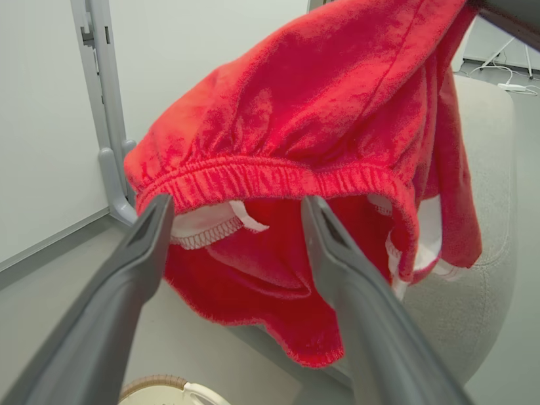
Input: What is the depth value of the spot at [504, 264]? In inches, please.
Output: The spot at [504, 264] sits about 14.8 in away.
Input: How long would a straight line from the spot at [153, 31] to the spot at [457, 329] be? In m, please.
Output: ~0.763 m
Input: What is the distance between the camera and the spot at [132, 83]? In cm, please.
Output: About 68.6 cm from the camera.
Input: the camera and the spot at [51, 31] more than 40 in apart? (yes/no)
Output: no
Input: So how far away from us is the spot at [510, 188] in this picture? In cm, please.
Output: Looks like 49.9 cm.
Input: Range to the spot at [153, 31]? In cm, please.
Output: Around 68.3 cm.
